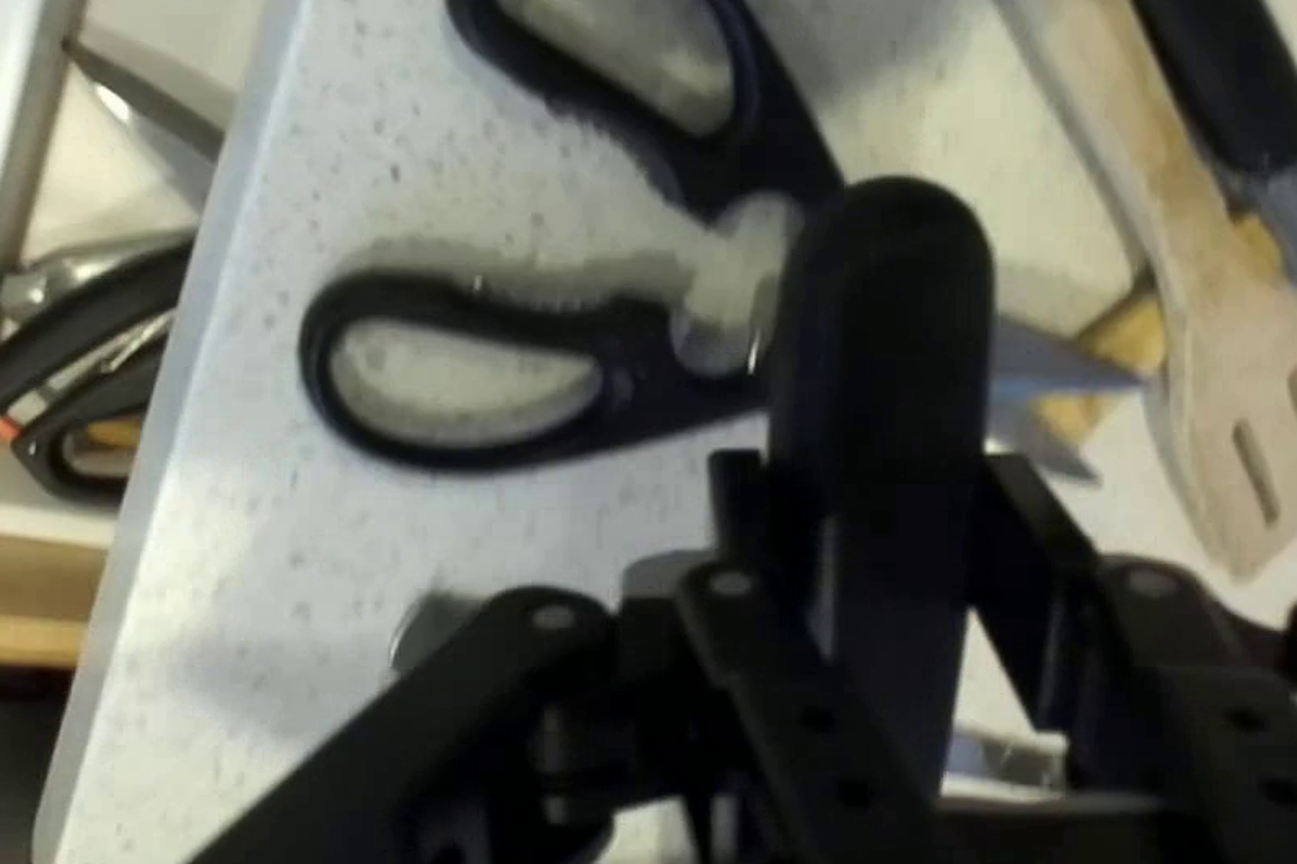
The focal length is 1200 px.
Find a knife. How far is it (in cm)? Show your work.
Location: (1232, 72)
Opposite edges: (1177, 97), (1285, 43)
Size in pixels = √((1285 − 1177)² + (97 − 43)²) = 121 px
Actual size ≈ 2.8 cm
Depth = focal length × actual size ÷ size in pixels = 1200 × 2.8 ÷ 121 = 27.8 cm
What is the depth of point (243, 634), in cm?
23.7
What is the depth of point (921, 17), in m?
0.246
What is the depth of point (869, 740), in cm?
9.4
